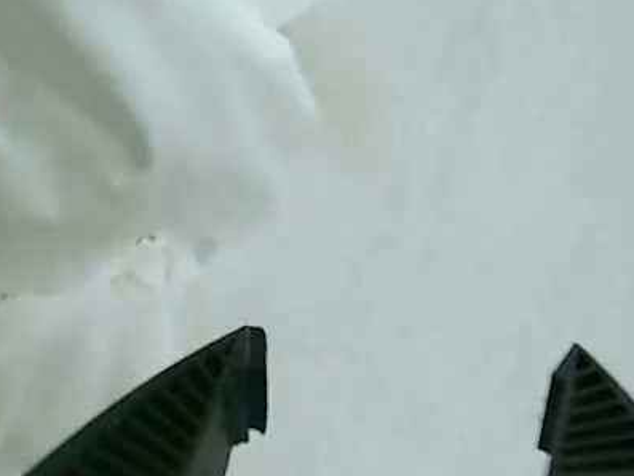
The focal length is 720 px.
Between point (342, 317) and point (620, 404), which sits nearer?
point (620, 404)

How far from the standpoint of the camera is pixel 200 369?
12.1cm

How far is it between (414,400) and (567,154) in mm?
78

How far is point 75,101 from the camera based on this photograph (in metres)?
0.179

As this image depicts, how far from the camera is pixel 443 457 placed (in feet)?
0.661

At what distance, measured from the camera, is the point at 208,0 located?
0.178 meters

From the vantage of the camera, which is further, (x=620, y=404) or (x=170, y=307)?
(x=170, y=307)

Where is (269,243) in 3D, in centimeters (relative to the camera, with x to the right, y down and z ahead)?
(-1.3, 0.1, 18.9)

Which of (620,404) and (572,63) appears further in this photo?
(572,63)

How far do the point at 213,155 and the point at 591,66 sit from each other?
100mm

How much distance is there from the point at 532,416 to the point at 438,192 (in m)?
0.069

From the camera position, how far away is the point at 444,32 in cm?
18.4

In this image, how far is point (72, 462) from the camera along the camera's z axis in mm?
95

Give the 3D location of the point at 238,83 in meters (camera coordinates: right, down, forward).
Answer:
(-0.020, -0.039, 0.181)

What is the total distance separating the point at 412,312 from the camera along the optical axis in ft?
0.639

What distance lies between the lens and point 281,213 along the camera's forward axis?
0.616ft

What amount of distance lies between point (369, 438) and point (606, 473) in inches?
4.34

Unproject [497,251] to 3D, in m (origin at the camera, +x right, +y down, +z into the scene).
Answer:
(0.048, 0.004, 0.194)

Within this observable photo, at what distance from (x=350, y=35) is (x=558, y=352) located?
10.2 centimetres

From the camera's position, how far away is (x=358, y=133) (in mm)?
186
